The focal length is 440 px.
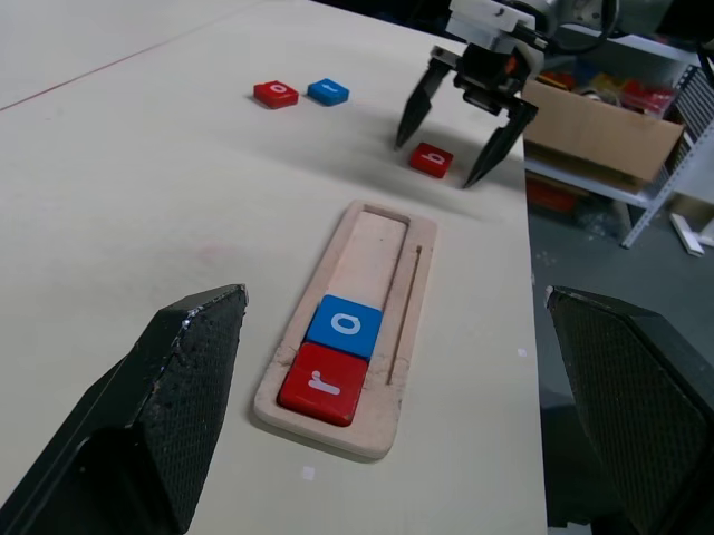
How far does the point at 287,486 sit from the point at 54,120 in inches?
12.31

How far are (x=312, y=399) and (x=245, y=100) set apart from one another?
0.32 metres

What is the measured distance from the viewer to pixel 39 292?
0.21 meters

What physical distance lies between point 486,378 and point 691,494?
16.5cm

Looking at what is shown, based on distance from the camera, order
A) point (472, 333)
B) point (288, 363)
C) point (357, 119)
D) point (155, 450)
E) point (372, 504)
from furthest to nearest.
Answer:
point (357, 119) → point (472, 333) → point (288, 363) → point (372, 504) → point (155, 450)

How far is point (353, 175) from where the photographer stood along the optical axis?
0.35m

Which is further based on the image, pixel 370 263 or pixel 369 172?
pixel 369 172

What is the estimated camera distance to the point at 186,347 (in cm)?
7.1

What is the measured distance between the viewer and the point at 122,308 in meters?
0.21

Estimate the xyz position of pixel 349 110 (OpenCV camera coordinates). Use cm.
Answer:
(-1.0, -15.5, 43.4)

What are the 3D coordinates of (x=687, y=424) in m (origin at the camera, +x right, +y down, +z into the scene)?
(0.045, 0.022, 0.060)

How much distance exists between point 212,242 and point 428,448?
164 mm

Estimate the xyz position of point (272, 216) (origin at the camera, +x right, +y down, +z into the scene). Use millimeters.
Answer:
(-56, -34, 288)

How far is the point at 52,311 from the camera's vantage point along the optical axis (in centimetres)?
20.3

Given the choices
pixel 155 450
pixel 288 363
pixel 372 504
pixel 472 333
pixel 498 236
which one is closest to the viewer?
pixel 155 450

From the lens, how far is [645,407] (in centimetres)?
6.9

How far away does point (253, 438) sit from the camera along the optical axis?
178mm

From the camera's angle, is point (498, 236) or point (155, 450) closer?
point (155, 450)

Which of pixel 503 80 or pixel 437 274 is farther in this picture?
pixel 503 80

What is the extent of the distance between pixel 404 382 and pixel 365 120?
292 mm

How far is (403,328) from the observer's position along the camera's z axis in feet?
0.76

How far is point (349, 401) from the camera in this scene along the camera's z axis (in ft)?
0.61

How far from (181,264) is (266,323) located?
0.201 ft
